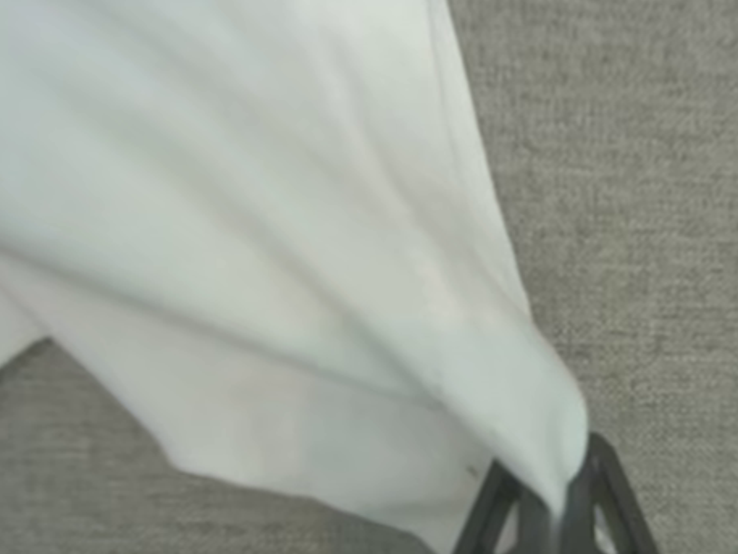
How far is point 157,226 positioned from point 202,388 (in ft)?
0.07

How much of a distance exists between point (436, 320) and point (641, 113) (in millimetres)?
44

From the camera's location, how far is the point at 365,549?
0.367ft

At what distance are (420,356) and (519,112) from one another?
4.0cm

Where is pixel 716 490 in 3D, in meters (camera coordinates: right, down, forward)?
(0.051, 0.031, 0.107)

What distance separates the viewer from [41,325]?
117 millimetres

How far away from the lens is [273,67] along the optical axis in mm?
111

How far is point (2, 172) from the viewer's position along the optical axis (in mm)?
111

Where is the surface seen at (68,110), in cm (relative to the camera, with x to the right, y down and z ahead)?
(-3.7, -2.0, 11.1)

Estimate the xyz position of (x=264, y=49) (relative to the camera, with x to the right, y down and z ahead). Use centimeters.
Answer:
(-1.3, -2.9, 11.1)

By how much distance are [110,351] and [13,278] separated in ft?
0.05

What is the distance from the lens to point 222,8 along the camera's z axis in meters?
0.11

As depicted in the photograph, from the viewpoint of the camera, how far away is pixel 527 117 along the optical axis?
0.375 feet

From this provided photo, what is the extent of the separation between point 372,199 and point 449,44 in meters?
0.03

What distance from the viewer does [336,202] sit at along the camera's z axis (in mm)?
107

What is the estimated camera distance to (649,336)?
110 millimetres

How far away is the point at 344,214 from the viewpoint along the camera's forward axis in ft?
0.35
